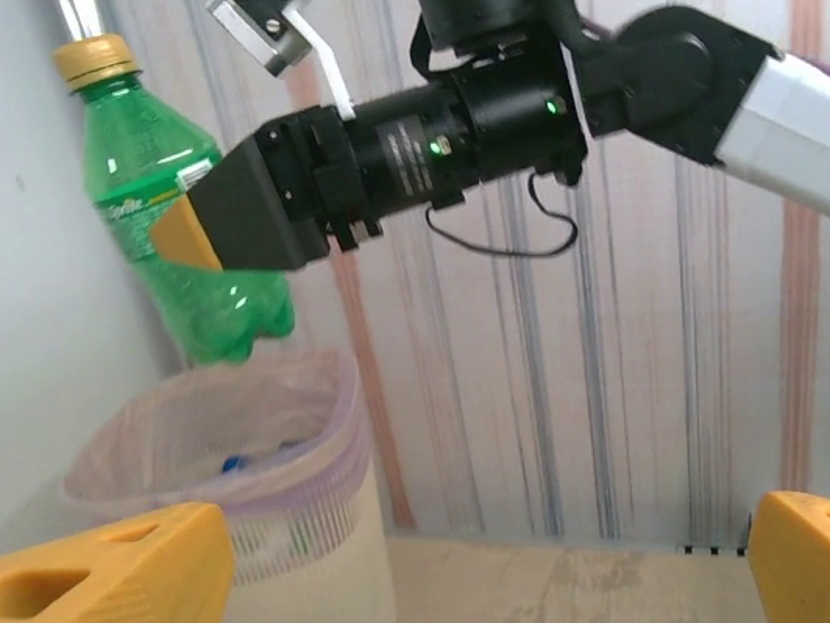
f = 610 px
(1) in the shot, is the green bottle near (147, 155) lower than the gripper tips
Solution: no
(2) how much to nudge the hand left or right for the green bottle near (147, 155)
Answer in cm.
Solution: 15.2 cm left
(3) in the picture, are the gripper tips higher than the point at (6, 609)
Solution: yes
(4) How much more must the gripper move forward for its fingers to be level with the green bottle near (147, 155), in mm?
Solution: 203 mm
